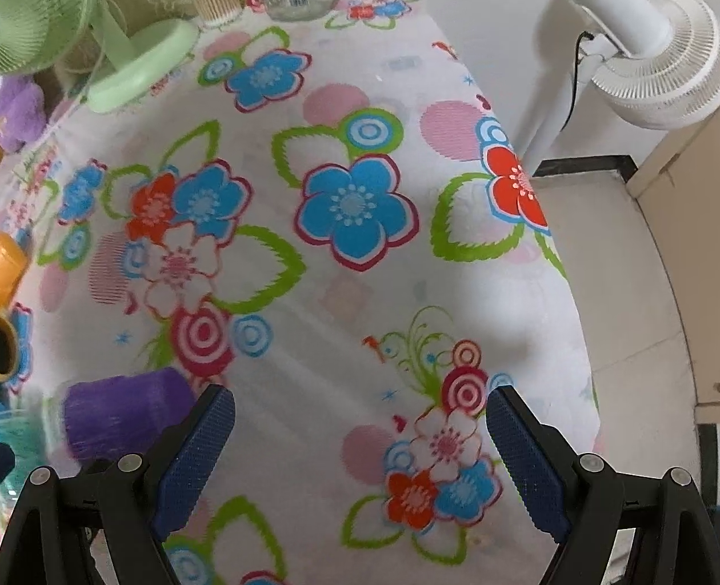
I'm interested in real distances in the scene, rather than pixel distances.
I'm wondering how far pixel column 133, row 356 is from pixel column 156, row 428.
90 millimeters

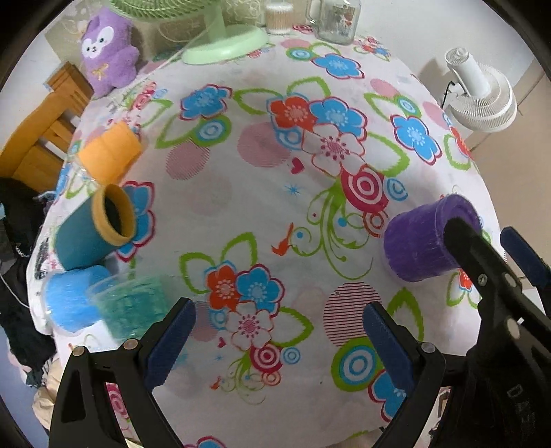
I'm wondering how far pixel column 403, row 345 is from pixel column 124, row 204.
268 millimeters

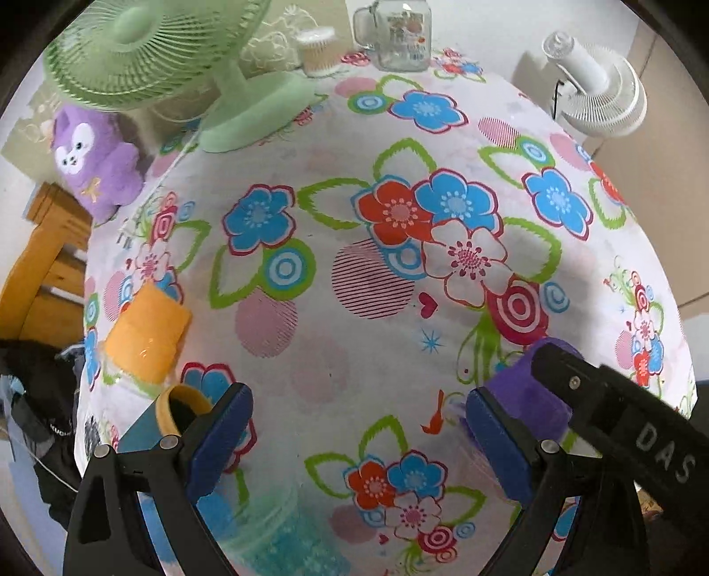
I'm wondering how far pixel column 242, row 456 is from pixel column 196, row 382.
74 millimeters

